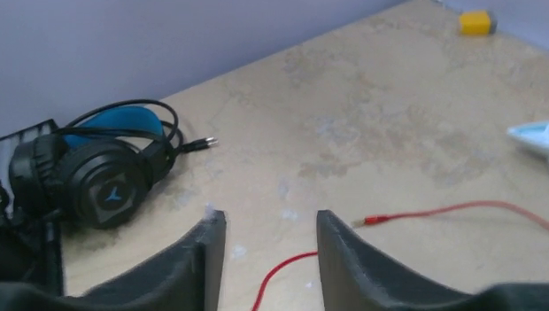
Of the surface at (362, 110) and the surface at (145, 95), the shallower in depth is the surface at (362, 110).
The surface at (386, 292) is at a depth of 7.0cm.
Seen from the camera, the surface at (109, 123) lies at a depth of 53.0cm.
